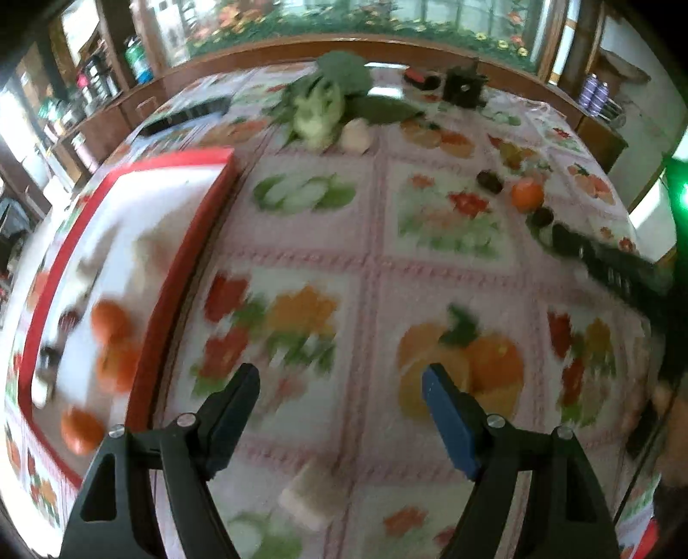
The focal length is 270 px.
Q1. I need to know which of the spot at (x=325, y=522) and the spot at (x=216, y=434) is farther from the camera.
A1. The spot at (x=325, y=522)

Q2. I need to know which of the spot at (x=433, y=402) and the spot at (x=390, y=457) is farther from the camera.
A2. The spot at (x=390, y=457)

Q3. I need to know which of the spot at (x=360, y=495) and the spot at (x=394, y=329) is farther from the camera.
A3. The spot at (x=394, y=329)

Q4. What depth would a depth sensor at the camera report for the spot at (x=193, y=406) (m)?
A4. 0.130 metres

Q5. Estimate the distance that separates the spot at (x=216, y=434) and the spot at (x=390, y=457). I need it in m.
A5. 0.093 metres

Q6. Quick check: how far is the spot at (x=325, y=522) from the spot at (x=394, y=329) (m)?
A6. 0.119 metres

